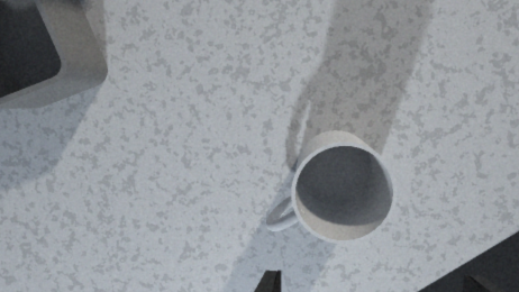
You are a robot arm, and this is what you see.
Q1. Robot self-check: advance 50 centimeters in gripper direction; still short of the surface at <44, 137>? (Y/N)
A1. N

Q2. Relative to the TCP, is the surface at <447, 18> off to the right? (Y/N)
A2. Y

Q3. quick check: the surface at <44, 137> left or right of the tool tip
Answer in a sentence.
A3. To center on the surface at <44, 137>, the arm must translate left.

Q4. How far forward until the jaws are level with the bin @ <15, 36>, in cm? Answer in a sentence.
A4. Counting only the direction the gripper points, the bin @ <15, 36> is ahead of the jaw tips by 25.0 centimeters.

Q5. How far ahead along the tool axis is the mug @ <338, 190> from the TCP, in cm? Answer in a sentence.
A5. The forward offset of the mug @ <338, 190> from the gripper's fingertips along the gripper's pointing direction is 24.8 centimeters.

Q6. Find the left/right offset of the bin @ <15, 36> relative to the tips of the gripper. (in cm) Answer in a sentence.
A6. The lateral move that lines the hand up with the bin @ <15, 36> is 31.6 centimeters to the left.

